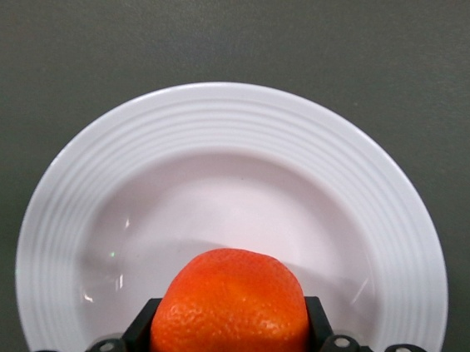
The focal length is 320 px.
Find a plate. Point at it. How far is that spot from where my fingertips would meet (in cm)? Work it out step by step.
Where the fingertips would meet: at (235, 325), depth ≈ 16.4 cm
Plate: at (386, 208), depth ≈ 15.3 cm
Ahead = object depth - fingertip depth = 15.3 - 16.4 = -1.1 cm
Right of the fingertips ≈ 7.3 cm
Down from the fingertips ≈ -6.0 cm
Straight-line distance = √(ahead² + right² + down²) = √((-1.1)² + 7.3² + (-6.0)²) = 9.5 cm
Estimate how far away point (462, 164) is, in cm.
17.3
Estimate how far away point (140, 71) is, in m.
0.18
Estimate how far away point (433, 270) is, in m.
0.15
